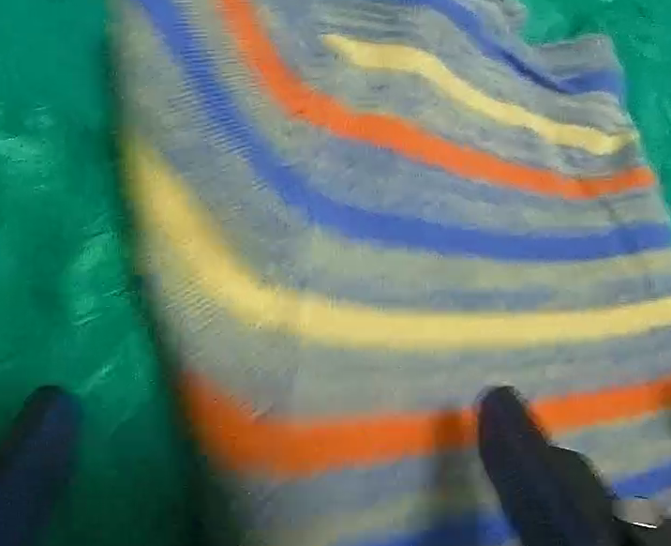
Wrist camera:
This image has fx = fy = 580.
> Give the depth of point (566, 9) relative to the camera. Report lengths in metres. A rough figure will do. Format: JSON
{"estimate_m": 0.30}
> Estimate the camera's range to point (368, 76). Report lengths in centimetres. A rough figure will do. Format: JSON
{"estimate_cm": 16}
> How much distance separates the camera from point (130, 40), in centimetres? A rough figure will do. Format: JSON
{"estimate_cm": 13}
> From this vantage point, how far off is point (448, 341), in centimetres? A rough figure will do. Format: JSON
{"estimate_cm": 14}
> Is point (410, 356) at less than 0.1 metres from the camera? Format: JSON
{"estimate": false}
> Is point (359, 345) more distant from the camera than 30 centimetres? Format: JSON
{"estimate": false}
